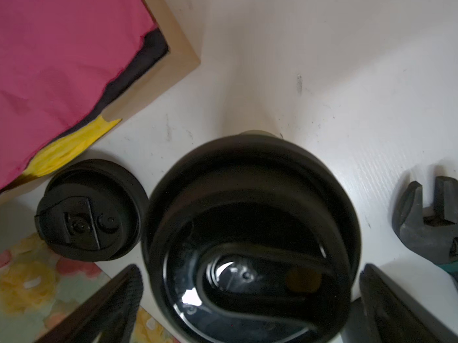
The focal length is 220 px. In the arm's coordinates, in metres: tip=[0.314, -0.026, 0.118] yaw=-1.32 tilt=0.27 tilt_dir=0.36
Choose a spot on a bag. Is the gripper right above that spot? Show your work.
Bag: at (14, 293)
Going straight down, the gripper lands at: (249, 276)
Gap right in the image ≈ -0.182 m
Gap up in the image ≈ -0.064 m
Image right, in the arm's axes = (cos(yaw), sin(yaw)) = (cos(-1.32), sin(-1.32)) = (0.248, -0.969)
Image up, in the arm's axes = (-sin(yaw), cos(yaw)) = (0.969, 0.248)
Move = gap right × image right + gap up × image up = -0.182 × (0.248, -0.969) + (-0.064) × (0.969, 0.248) = (-0.107, 0.160) m
Goal = tip + move = (0.314, -0.026) + (-0.107, 0.160) = (0.207, 0.134) m
Distance to move = √((-0.107)² + 0.160²) = 0.192 m
Lined up (within 0.02 m)? 0.192 ≥ 0.02, so no
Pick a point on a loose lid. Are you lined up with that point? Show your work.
Loose lid: at (89, 211)
Going straight down, the gripper lands at: (249, 276)
Gap right in the image ≈ -0.135 m
Gap up in the image ≈ -0.013 m (measured parallel to the ground, though from here the point appears above the landing spot)
Image right, in the arm's axes = (cos(yaw), sin(yaw)) = (cos(-1.32), sin(-1.32)) = (0.248, -0.969)
Image up, in the arm's axes = (-sin(yaw), cos(yaw)) = (0.969, 0.248)
Move = gap right × image right + gap up × image up = -0.135 × (0.248, -0.969) + (-0.013) × (0.969, 0.248) = (-0.046, 0.128) m
Goal = tip + move = (0.314, -0.026) + (-0.046, 0.128) = (0.268, 0.102) m
Distance to move = √((-0.046)² + 0.128²) = 0.136 m
Lined up (within 0.02 m)? 0.136 ≥ 0.02, so no
